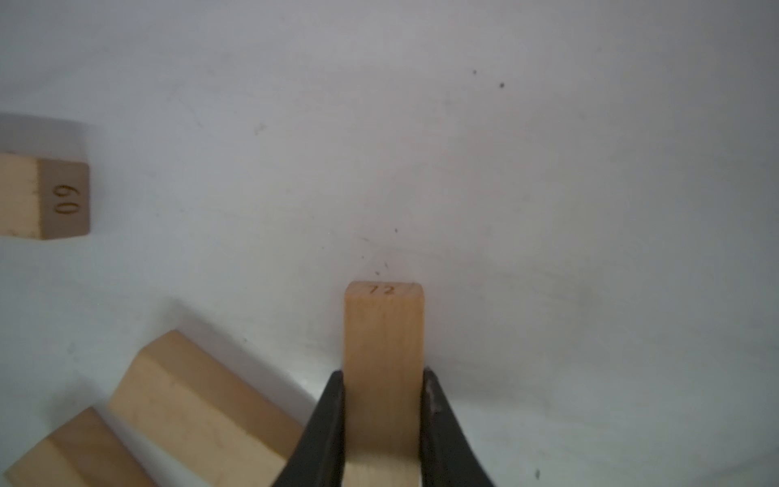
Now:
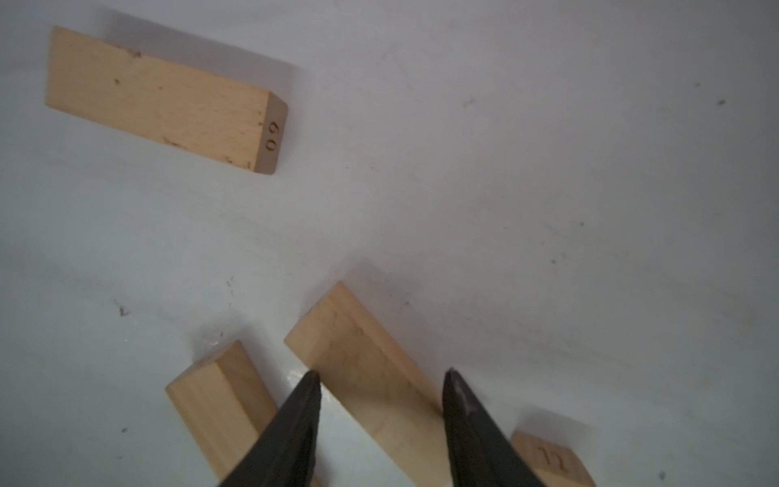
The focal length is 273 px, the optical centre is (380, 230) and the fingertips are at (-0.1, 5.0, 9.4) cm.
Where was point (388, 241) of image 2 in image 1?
[212, 281]
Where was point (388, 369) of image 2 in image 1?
[213, 416]
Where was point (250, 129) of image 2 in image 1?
[26, 199]
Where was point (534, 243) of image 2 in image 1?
[355, 258]
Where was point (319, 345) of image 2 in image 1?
[140, 405]
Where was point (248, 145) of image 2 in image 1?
[28, 215]
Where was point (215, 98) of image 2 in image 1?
out of view
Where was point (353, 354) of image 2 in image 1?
[175, 408]
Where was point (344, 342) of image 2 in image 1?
[164, 397]
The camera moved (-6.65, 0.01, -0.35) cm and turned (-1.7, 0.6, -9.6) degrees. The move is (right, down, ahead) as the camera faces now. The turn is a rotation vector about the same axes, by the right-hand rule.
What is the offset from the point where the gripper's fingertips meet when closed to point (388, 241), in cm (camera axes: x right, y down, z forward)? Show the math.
Same point in image 1: (212, 281)
Lens distortion: small
Without the rotation = (212, 281) rotated by (1.7, -0.6, 9.6) degrees = (203, 244)
Shift in x = 203 - 388 = -185 px
Pixels from centre = 203 - 380 = -177 px
Depth = (focal length * move right - pixels from centre * move ahead) / shift = (273 * (-6.65) - (-177) * (-0.35)) / (-185) = (-1815.45 - 61.95) / (-185) = -1877.4 / (-185) = 10.1 cm
Right of the camera = (x - centre x) * depth / focal length = (388 - 380) * 10.1 / 273 = 0.3 cm
Down from the camera = (y - centre y) * depth / focal length = (241 - 230) * 10.1 / 273 = 0.4 cm
From the fingertips = (right, down, depth) - fingertips = (0.3, 0.4, 10.1) - (-0.1, 5.0, 9.4) = (0.4, -4.6, 0.7) cm
Between the fingers? no
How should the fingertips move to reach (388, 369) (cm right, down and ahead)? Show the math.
Same point in image 1: (213, 416)
Lens distortion: small
Without the rotation = (213, 416) rotated by (1.7, -0.6, 9.6) degrees = (184, 376)
Shift in x = 184 - 388 = -204 px
Pixels from centre = 184 - 380 = -196 px
Depth = (focal length * move right - pixels from centre * move ahead) / shift = (273 * (-6.65) - (-196) * (-0.35)) / (-204) = (-1815.45 - 68.6) / (-204) = -1884.05 / (-204) = 9.2 cm
Right of the camera: about 0.3 cm
Down from the camera: about 4.4 cm
From the fingertips = (right, down, depth) - fingertips = (0.3, 4.4, 9.2) - (-0.1, 5.0, 9.4) = (0.4, -0.6, -0.2) cm
Between the fingers? yes
